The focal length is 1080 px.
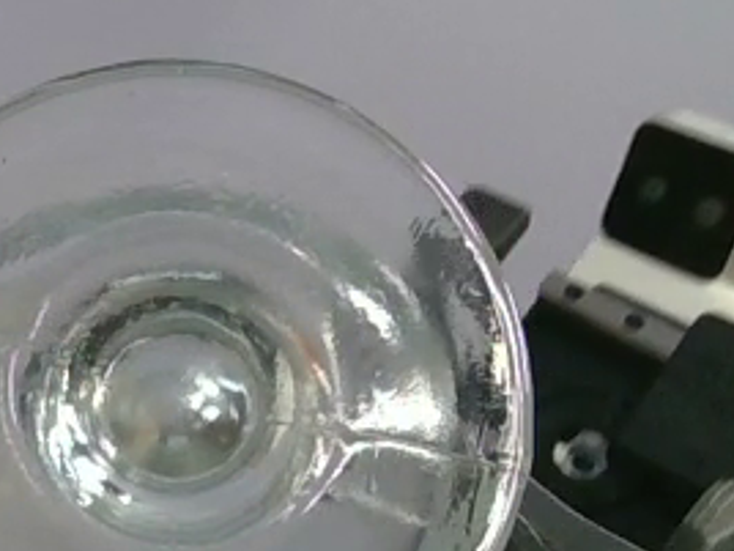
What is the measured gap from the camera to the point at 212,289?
0.301 feet

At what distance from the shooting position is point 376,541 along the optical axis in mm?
89

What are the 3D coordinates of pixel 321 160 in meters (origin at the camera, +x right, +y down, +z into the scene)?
(-0.004, -0.010, 0.093)

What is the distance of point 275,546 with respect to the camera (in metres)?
0.09

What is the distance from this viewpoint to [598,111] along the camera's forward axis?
70.9 cm

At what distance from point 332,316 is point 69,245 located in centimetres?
2.3

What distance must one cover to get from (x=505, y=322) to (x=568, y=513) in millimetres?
28

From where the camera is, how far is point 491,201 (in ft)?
1.09

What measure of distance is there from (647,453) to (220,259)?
22.8 cm

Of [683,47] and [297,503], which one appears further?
[683,47]

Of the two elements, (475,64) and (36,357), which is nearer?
(36,357)

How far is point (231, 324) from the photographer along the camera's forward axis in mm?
92

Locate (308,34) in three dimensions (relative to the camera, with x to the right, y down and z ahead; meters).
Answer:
(-0.039, -0.151, 0.679)

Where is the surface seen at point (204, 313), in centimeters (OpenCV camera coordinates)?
(-1.4, 0.3, 9.1)

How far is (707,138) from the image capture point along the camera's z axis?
334 millimetres

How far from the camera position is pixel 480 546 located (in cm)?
9.1

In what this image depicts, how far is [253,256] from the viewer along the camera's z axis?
92mm

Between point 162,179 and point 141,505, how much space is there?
0.03m
